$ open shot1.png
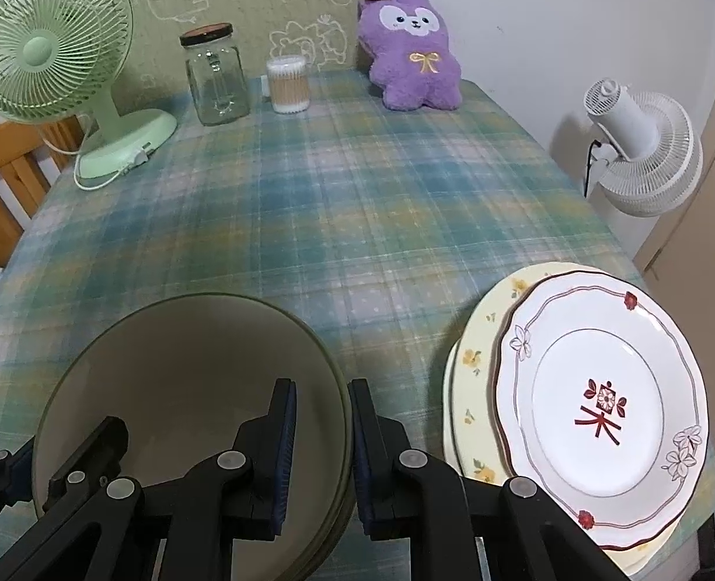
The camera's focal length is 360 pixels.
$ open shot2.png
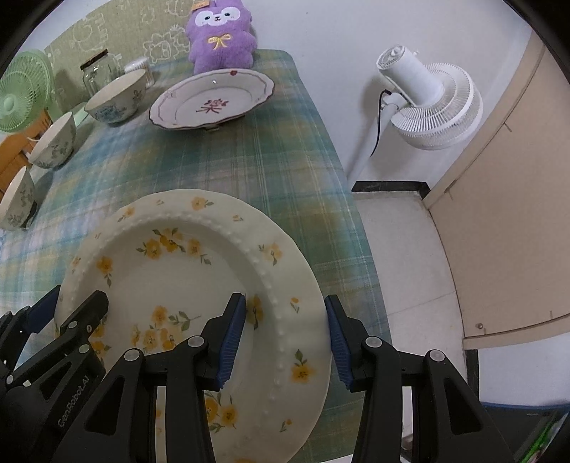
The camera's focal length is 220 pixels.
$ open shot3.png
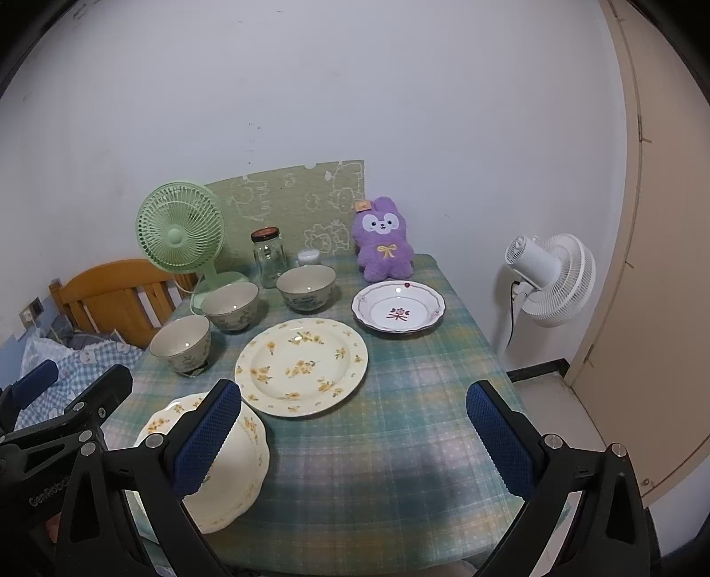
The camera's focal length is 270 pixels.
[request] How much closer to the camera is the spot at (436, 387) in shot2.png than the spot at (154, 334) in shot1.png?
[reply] 0.092 metres.
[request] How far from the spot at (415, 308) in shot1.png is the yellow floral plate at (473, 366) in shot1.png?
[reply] ~0.083 metres.
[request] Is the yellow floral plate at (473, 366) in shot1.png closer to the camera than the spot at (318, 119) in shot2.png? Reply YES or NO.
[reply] YES.
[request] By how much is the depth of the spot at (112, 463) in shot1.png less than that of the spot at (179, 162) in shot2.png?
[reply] 0.114 metres.
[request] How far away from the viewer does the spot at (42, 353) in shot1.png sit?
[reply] ~0.220 metres.
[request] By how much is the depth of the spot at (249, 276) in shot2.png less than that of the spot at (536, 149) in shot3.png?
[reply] 0.484 metres.
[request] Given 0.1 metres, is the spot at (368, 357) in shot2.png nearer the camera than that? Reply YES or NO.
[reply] YES.
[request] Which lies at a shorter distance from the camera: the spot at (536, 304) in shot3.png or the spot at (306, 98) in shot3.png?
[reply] The spot at (306, 98) in shot3.png.
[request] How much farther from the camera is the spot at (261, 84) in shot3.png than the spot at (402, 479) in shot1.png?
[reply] 0.431 metres.
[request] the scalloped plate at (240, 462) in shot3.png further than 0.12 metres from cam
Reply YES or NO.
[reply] YES.
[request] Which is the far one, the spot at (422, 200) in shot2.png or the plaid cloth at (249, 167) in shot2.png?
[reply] The spot at (422, 200) in shot2.png.
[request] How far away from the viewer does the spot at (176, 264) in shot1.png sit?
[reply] ~0.281 metres.
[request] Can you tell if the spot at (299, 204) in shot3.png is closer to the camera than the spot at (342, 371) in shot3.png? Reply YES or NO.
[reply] NO.
